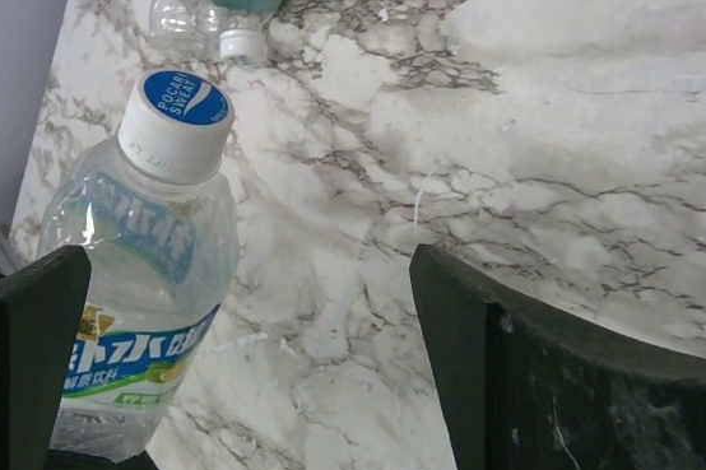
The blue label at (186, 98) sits 16.2 cm from the camera.
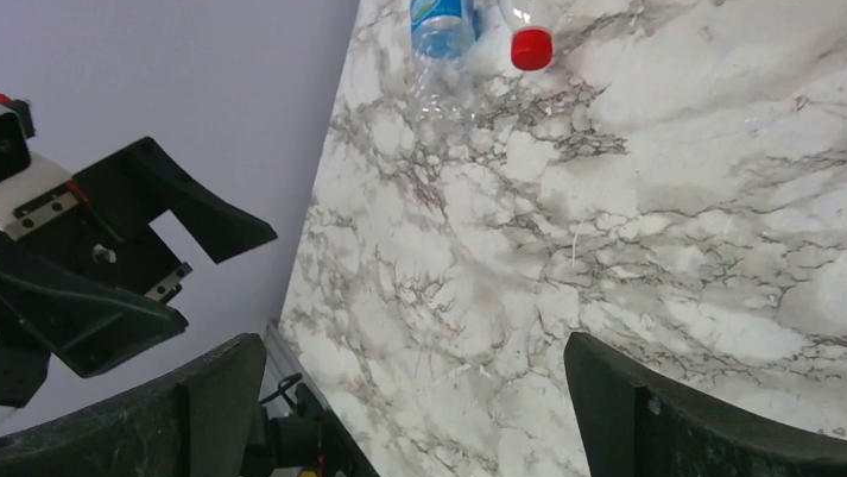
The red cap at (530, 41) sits 38.7 cm from the camera.
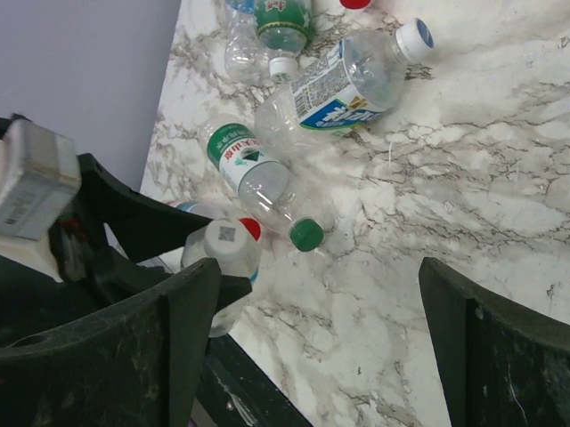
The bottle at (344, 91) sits 32.8 cm from the camera.
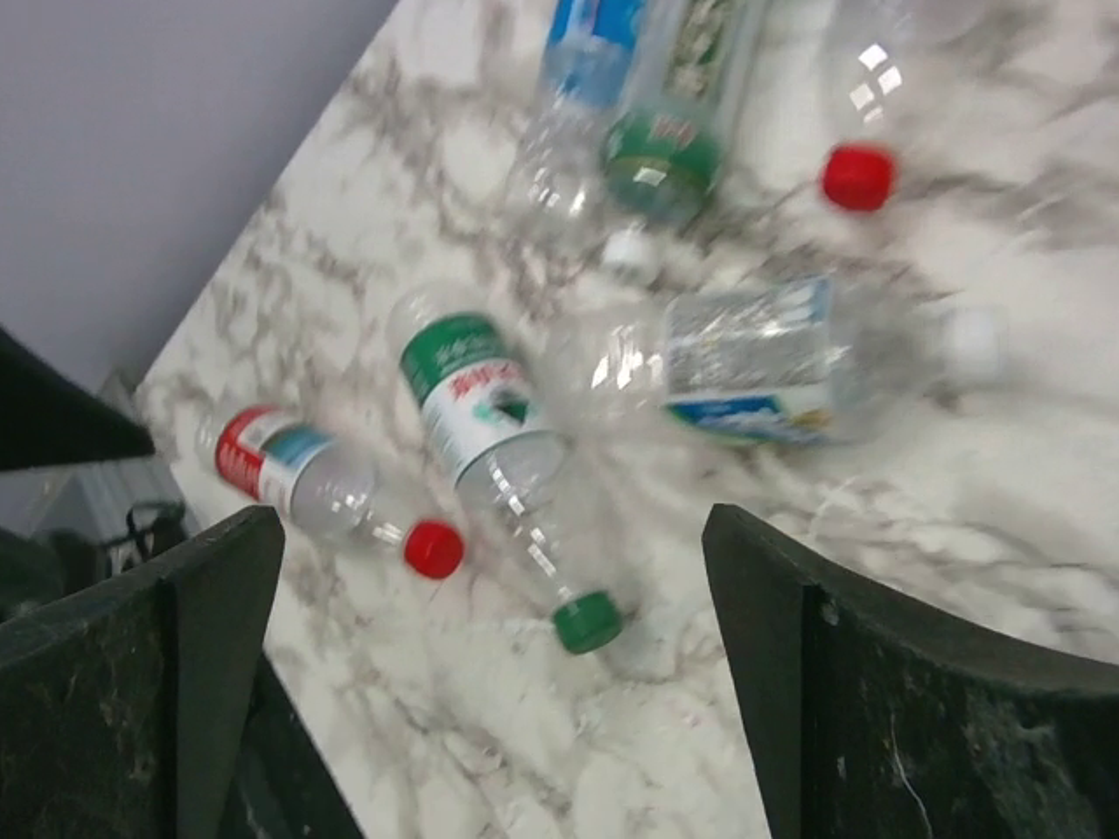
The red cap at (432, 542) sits 40.7 cm from the camera.
